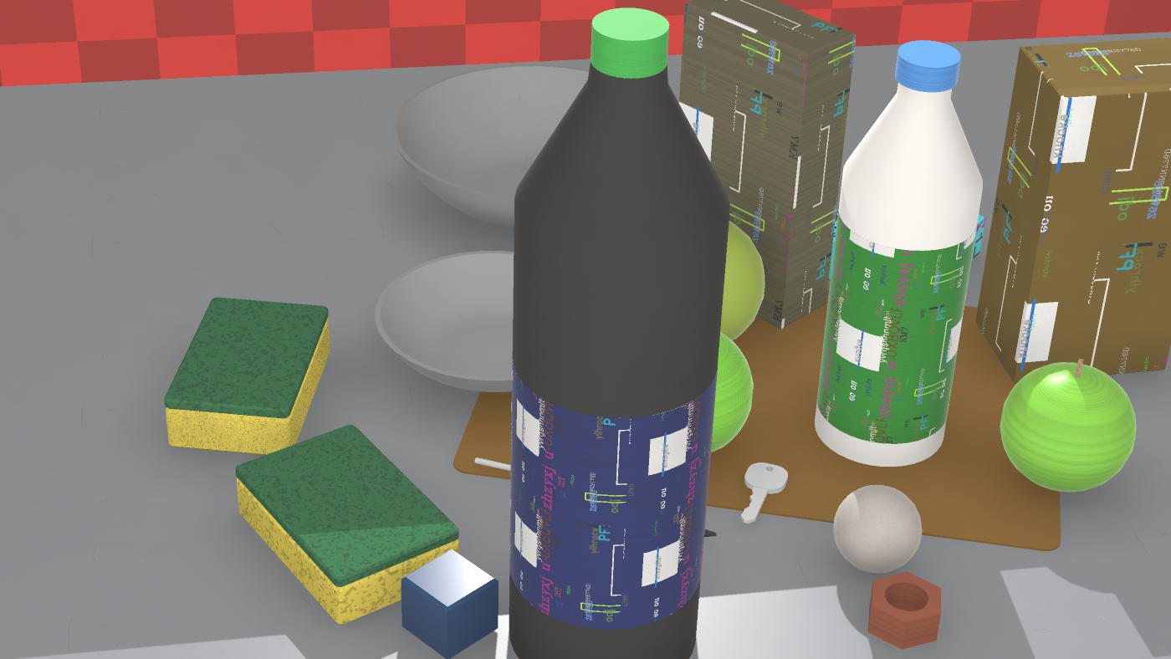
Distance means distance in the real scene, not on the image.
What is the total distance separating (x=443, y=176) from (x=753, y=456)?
0.33 m

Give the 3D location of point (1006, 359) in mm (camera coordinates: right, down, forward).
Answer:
(236, 17, 1150)

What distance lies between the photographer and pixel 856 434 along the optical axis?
107.0 centimetres

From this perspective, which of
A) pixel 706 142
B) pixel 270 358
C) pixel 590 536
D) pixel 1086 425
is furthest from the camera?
pixel 706 142

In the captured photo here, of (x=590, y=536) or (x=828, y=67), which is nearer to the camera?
(x=590, y=536)

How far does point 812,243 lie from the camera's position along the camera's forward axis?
3.830 ft

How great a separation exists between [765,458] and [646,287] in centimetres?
29.2

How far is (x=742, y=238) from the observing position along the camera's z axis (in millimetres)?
1134

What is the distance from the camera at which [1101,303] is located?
1.12 m

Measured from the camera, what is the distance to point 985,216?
4.272ft

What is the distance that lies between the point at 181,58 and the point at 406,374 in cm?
49.7

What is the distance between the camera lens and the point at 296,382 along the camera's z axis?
3.513 feet

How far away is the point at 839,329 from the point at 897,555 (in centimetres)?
12.9

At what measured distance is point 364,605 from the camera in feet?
3.15

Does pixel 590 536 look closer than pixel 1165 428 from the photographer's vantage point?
Yes

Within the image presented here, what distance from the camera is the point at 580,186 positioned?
80.1cm

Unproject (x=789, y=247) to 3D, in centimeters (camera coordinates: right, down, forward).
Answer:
(11.4, -4.6, 115.1)
